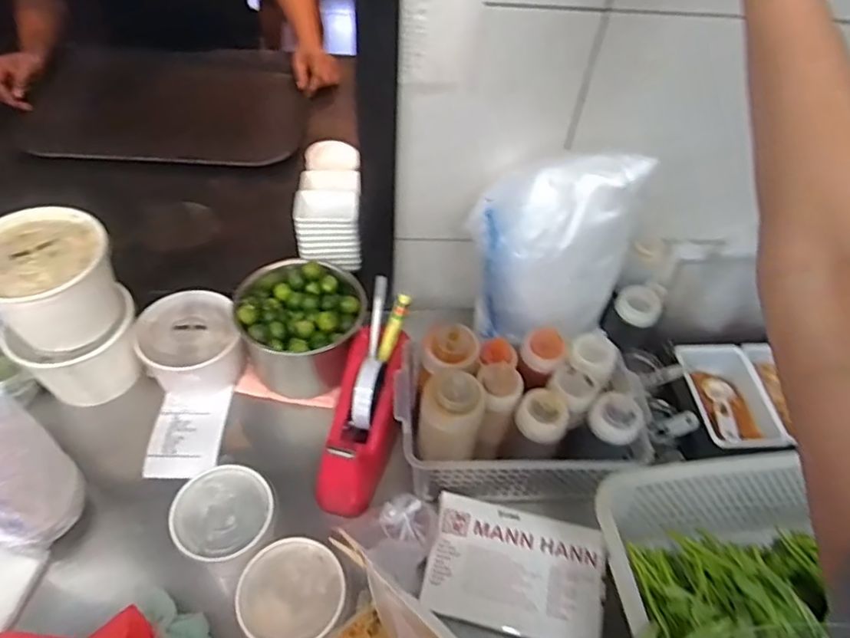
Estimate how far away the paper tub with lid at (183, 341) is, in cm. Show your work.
Edges: (134, 341), (243, 342)
Real size: about 13.8 cm
Size in the image = sqrt((243 - 134)^2 + (342 - 341)^2) = 109 px
Focal length: about 600 px
Depth = focal length * real size / size in the image = 600 * 13.8 / 109 = 76.0 cm
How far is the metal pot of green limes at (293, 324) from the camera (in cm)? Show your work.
Edges: (299, 258), (300, 399)
Real size: about 18.1 cm
Size in the image = sqrt((300 - 299)^2 + (399 - 258)^2) = 141 px
Depth = focal length * real size / size in the image = 600 * 18.1 / 141 = 77.0 cm
